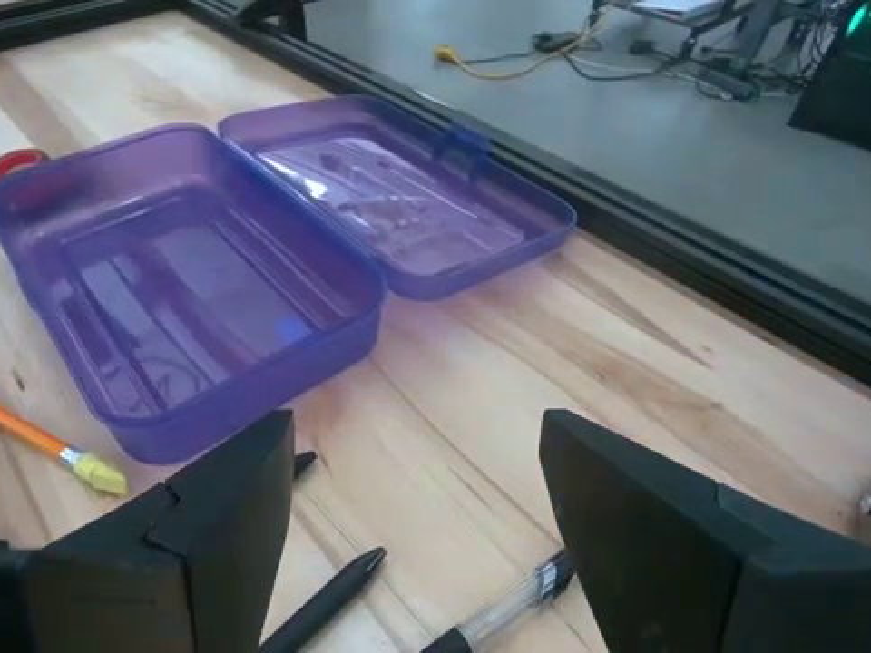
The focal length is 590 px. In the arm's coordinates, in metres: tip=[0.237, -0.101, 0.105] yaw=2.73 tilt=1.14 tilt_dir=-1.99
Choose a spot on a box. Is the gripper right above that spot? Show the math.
Box: pixel (198, 311)
Going straight down, the gripper lands at: (392, 647)
Gap right in the picture ≈ -0.097 m
Gap up in the picture ≈ 0.163 m
Picture right, in the arm's axes = (cos(yaw), sin(yaw)) = (cos(2.73), sin(2.73)) = (-0.916, 0.400)
Picture up, in the arm's axes = (-sin(yaw), cos(yaw)) = (-0.400, -0.916)
Move = gap right × picture right + gap up × picture up = -0.097 × (-0.916, 0.400) + 0.163 × (-0.400, -0.916) = (0.024, -0.188) m
New position = tip + move = (0.237, -0.101) + (0.024, -0.188) = (0.261, -0.289) m
Distance to move = √(0.024² + (-0.188)²) = 0.190 m
Lined up (within 0.02 m)? 0.190 ≥ 0.02, so no
